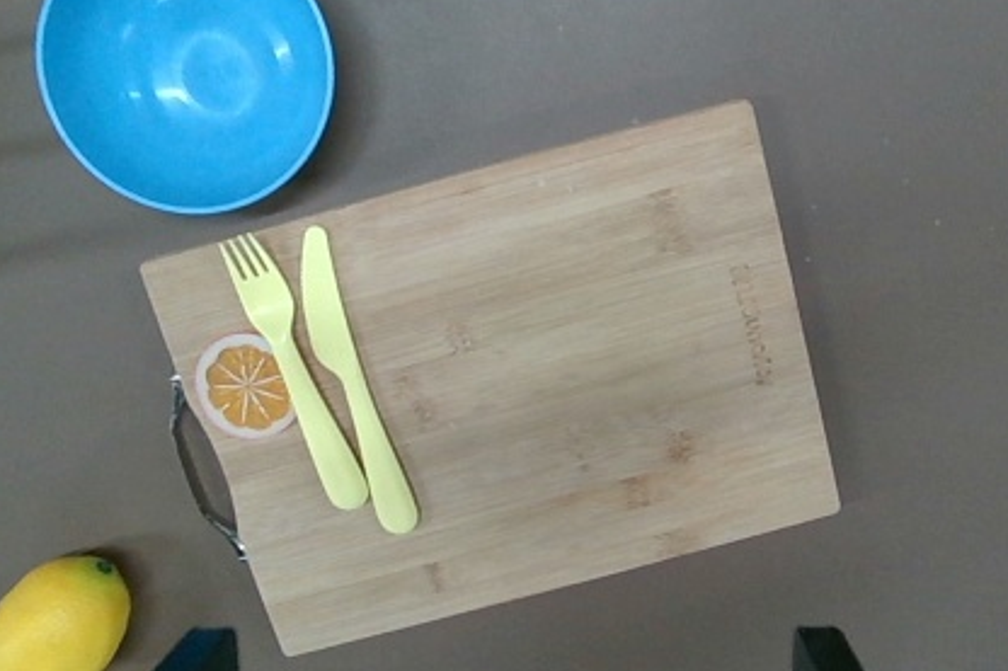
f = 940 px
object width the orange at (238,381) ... 46 mm
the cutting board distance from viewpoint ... 500 mm
